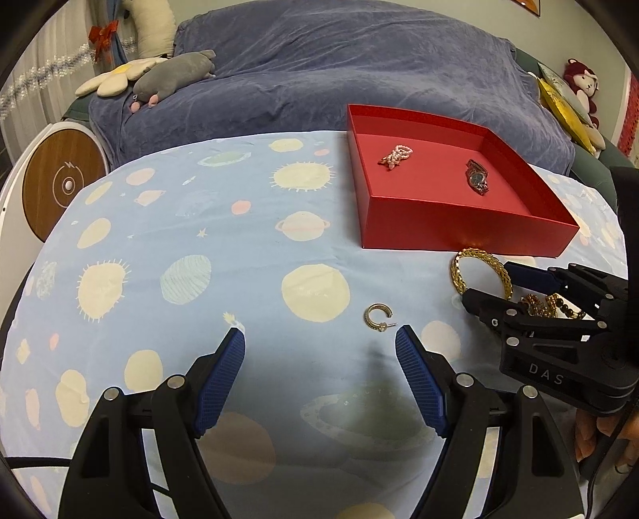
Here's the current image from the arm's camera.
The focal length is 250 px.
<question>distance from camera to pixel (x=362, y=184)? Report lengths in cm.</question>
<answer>Roughly 18.1 cm.</answer>
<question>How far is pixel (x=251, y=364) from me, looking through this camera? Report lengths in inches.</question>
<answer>Looks like 5.3 in.</answer>
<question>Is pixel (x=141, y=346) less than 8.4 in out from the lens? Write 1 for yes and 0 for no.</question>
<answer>1</answer>
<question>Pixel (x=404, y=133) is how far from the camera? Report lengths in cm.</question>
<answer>32.3 cm or so.</answer>
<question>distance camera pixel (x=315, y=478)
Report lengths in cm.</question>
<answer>The camera is 9.3 cm from pixel (x=315, y=478).</answer>
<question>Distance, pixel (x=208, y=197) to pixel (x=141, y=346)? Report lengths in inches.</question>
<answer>Looks like 6.5 in.</answer>
